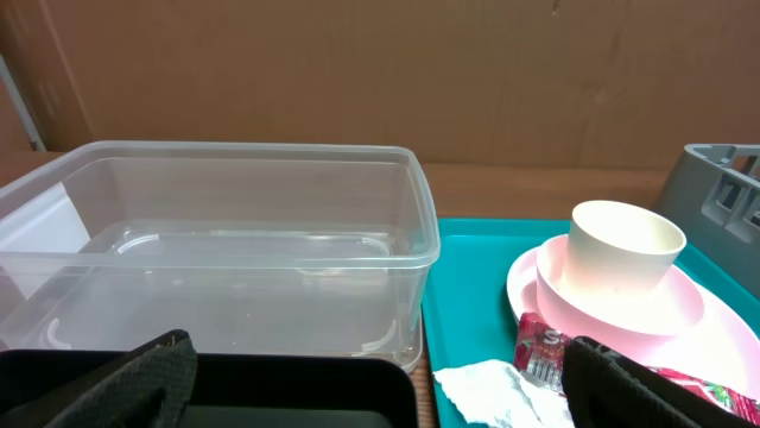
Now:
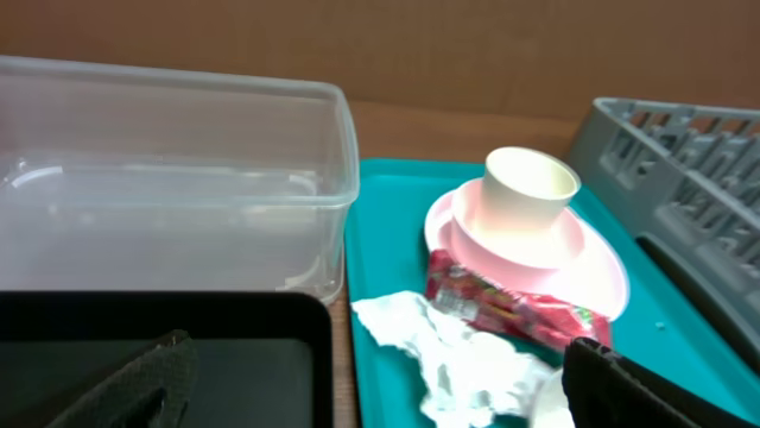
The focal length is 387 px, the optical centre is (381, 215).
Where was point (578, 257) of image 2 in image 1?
[699, 323]
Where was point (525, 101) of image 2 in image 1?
[600, 154]
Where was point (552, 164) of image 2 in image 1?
[652, 216]
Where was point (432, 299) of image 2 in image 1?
[523, 369]
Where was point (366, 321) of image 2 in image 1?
[450, 393]
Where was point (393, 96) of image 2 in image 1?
[460, 157]
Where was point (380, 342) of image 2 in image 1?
[468, 419]
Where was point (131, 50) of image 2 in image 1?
[220, 130]
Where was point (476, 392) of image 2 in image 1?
out of view
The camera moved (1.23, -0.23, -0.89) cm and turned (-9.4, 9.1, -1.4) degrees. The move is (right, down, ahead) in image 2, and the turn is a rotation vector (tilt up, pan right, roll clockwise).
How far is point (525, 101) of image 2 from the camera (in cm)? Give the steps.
Same point in image 1: (600, 154)
Lens distortion: small
With the camera's turn undone = (600, 154) rotated by (9.4, -9.1, 1.4) degrees = (533, 98)
Shift in x = 533 − 525 = 8 px, too small to triangulate
Estimated depth ≈ 65.1 cm
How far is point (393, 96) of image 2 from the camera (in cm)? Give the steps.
Same point in image 1: (460, 157)
Lens distortion: small
With the camera's turn undone = (460, 157) rotated by (9.4, -9.1, 1.4) degrees = (401, 93)
Shift in x = 401 − 393 = 8 px, too small to triangulate
Estimated depth ≈ 61.9 cm
